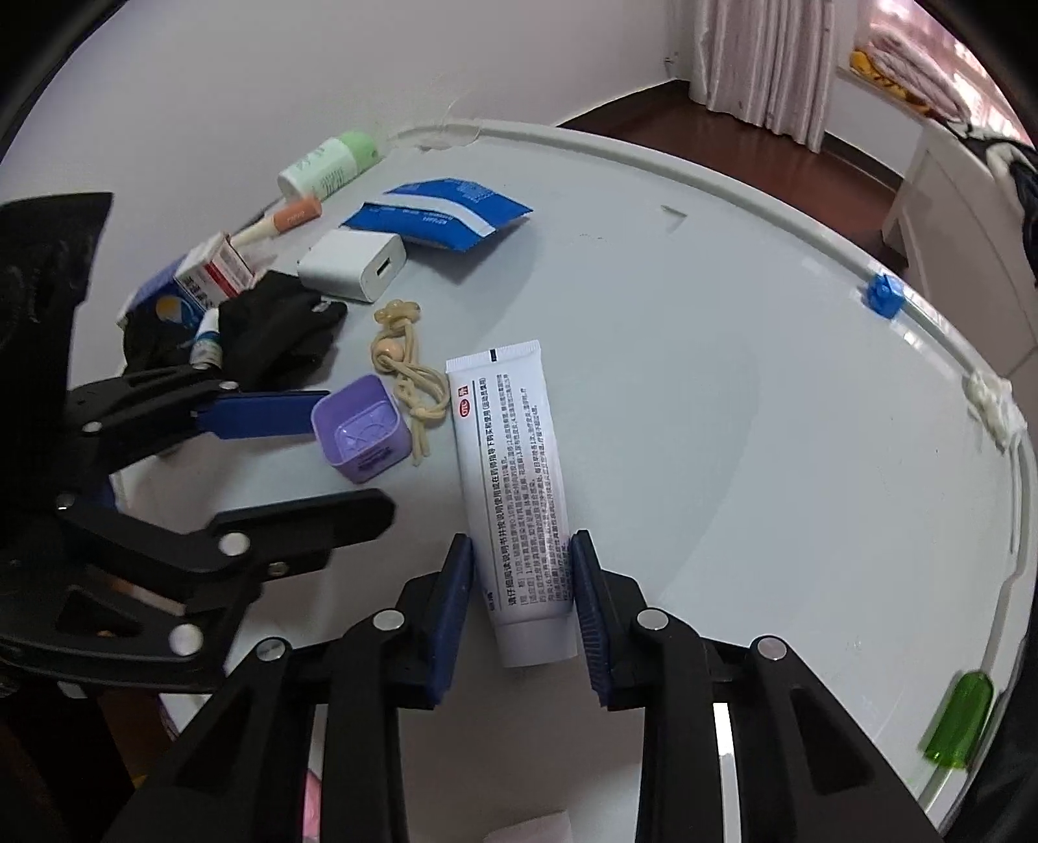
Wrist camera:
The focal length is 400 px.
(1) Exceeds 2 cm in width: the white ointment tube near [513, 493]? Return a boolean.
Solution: true
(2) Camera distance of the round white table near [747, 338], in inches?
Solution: 6.0 in
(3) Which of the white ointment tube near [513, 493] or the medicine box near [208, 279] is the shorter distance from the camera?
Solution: the white ointment tube
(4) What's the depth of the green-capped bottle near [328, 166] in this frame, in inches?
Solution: 9.0 in
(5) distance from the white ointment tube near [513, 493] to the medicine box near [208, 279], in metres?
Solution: 0.234 m
